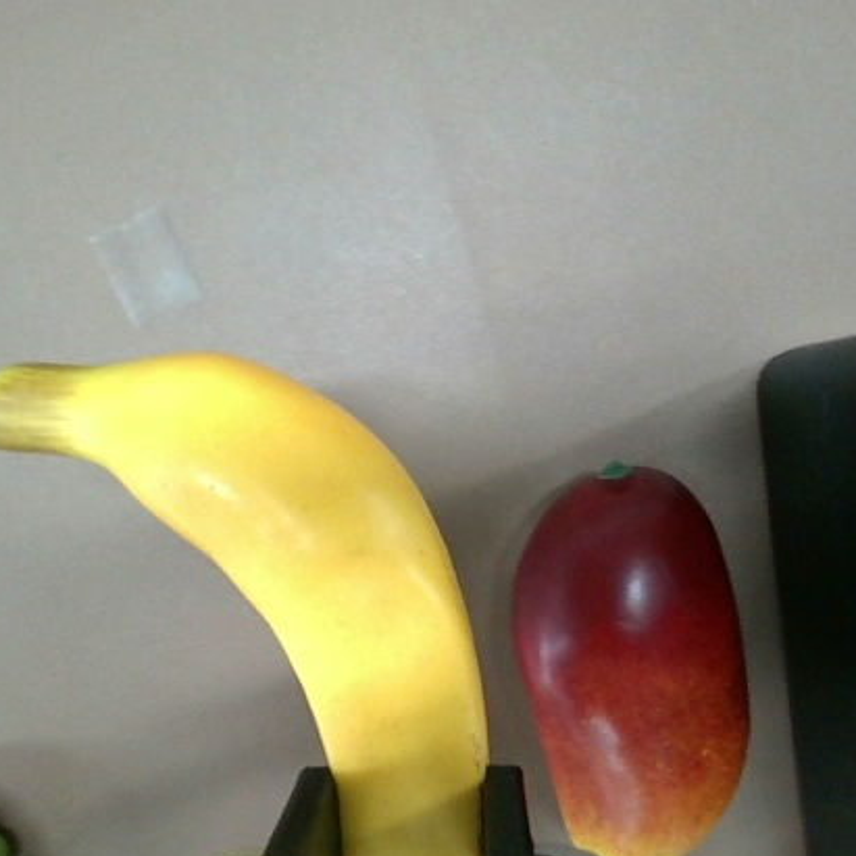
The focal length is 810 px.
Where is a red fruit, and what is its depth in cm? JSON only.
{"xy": [625, 615], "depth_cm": 20.5}
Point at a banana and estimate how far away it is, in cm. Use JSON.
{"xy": [244, 459], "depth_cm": 15.1}
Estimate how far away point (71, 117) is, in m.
0.23
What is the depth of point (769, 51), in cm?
23.1
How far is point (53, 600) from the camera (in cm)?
25.3
